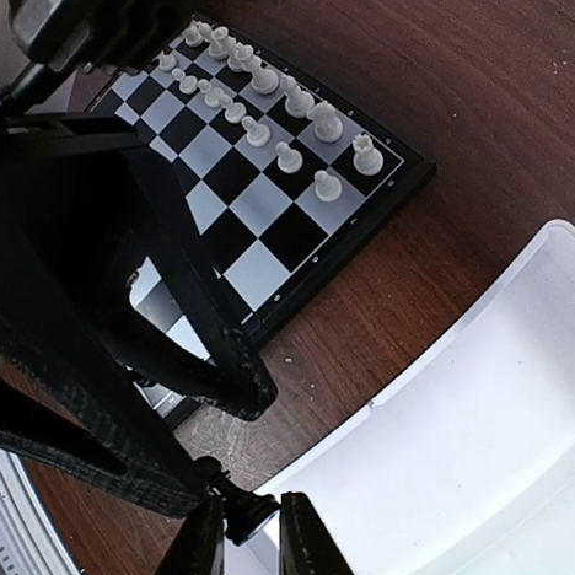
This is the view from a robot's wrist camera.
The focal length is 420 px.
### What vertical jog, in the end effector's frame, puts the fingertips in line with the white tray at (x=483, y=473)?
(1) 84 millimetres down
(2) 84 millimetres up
(1)

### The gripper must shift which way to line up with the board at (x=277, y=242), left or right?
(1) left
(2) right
(2)

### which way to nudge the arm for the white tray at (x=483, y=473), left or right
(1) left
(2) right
(2)

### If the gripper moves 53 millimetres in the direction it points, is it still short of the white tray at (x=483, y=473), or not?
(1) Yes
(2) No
(1)

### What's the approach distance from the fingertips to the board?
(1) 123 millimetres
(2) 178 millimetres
(2)

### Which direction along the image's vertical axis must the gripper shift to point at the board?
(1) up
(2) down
(1)

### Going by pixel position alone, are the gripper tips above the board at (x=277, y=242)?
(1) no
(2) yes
(1)

